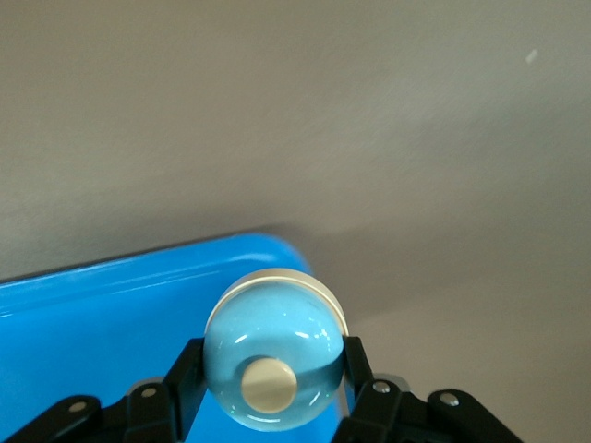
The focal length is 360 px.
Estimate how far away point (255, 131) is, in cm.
22.9
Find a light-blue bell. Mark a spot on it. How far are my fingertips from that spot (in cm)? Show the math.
Where the fingertips would meet: at (274, 353), depth ≈ 16.4 cm
Light-blue bell: at (272, 355), depth ≈ 12.8 cm
Ahead = object depth - fingertip depth = 12.8 - 16.4 = -3.6 cm
Right of the fingertips ≈ 0.2 cm
Down from the fingertips ≈ -1.2 cm
Total distance = √(ahead² + right² + down²) = √((-3.6)² + 0.2² + (-1.2)²) = 3.8 cm
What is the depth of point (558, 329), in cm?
25.8
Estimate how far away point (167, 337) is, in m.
0.240
